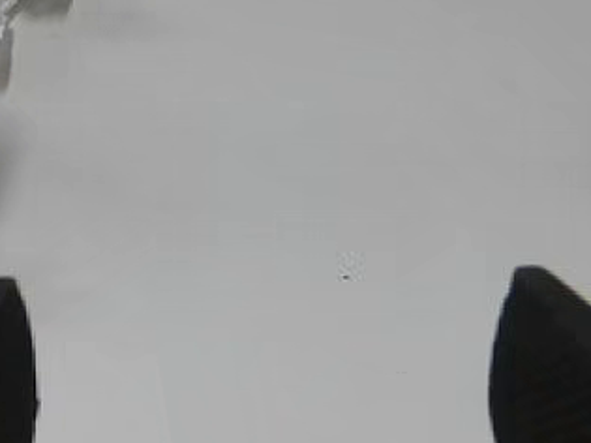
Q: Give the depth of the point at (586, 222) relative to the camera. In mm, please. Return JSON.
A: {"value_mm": 399}
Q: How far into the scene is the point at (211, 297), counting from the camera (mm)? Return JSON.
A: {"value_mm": 362}
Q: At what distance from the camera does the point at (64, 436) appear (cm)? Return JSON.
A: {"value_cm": 32.7}
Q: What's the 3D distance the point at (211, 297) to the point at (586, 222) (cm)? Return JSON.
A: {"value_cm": 16.5}
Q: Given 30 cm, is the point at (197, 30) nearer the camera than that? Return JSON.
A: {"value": false}
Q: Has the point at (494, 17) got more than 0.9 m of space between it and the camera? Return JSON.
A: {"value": false}
